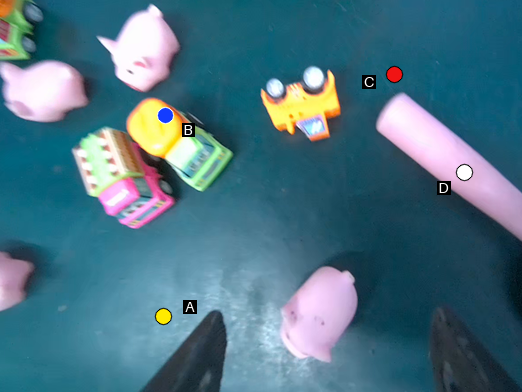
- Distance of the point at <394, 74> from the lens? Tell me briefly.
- From the viewpoint of this photo, the point at <394, 74> is 17.4 cm away.
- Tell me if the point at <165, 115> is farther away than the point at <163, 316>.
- No.
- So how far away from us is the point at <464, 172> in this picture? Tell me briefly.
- From the viewpoint of this photo, the point at <464, 172> is 13.7 cm away.
